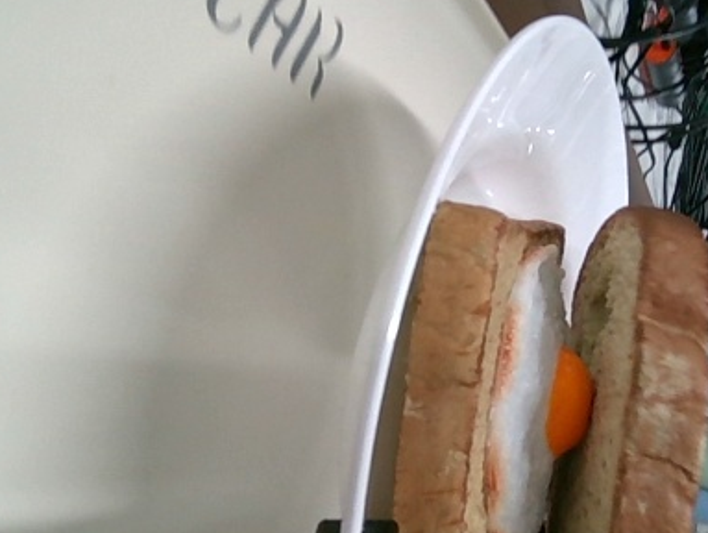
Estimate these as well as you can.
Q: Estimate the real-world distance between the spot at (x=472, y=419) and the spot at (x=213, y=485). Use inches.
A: 4.0 in
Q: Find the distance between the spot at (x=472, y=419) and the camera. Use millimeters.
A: 156 mm
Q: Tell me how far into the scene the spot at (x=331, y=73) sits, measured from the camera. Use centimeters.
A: 24.5 cm
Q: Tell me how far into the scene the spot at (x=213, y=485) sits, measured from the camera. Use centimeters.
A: 22.1 cm
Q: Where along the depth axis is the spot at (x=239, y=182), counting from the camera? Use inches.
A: 8.4 in
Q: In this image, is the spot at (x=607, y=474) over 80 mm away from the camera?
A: yes
